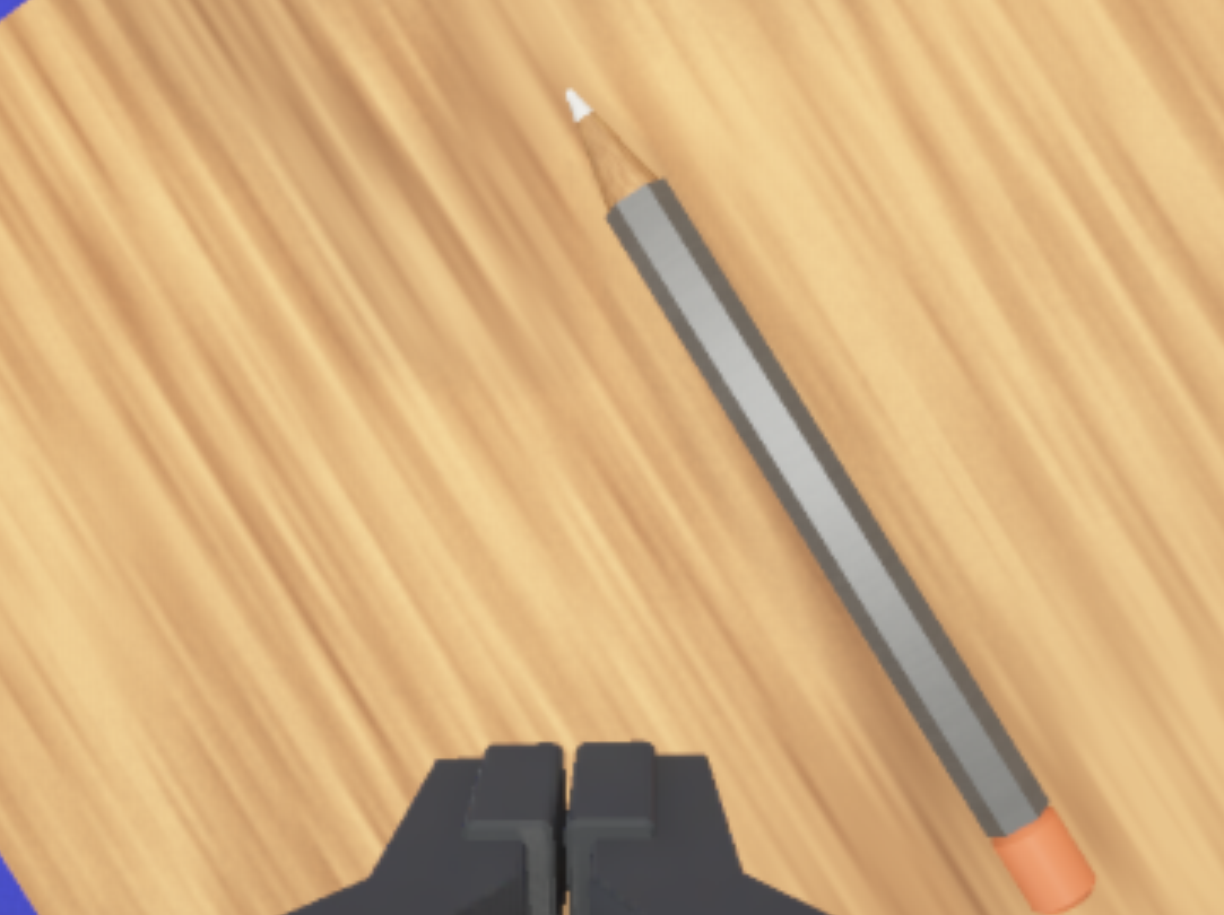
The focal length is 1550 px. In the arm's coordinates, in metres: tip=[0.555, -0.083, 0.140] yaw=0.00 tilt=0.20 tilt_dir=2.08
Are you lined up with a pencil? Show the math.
Pencil: pixel (835, 523)
Going straight down, the gripper lands at: (630, 711)
Error right in the image ≈ 0.024 m
Error up in the image ≈ 0.022 m
Image right, in the arm's axes = (cos(yaw), sin(yaw)) = (cos(0.00), sin(0.00)) = (1.000, 0.000)
Image up, in the arm's axes = (-sin(yaw), cos(yaw)) = (0.000, 1.000)
Move = error right × image right + error up × image up = 0.024 × (1.000, 0.000) + 0.022 × (0.000, 1.000) = (0.024, 0.022) m
Target = tip + move = (0.555, -0.083) + (0.024, 0.022) = (0.579, -0.061) m
Distance to move = √(0.024² + 0.022²) = 0.033 m
Lined up (within 0.02 m)? 0.033 ≥ 0.02, so no
